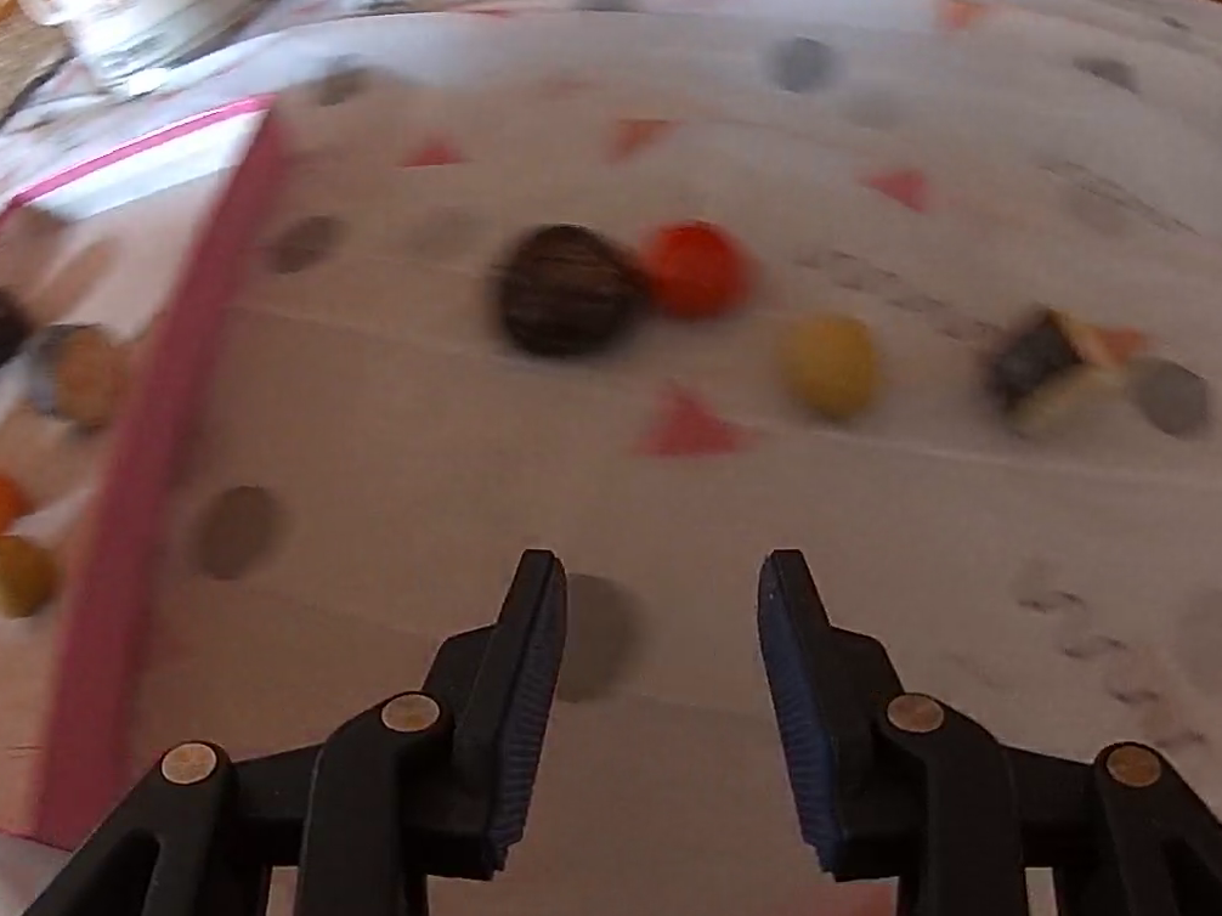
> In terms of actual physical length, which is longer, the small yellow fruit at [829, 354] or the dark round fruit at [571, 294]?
The dark round fruit
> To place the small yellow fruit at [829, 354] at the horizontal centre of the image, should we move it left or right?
Left
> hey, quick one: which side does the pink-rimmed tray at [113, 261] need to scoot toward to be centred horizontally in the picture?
Right
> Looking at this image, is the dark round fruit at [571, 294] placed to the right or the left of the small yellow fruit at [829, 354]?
Left
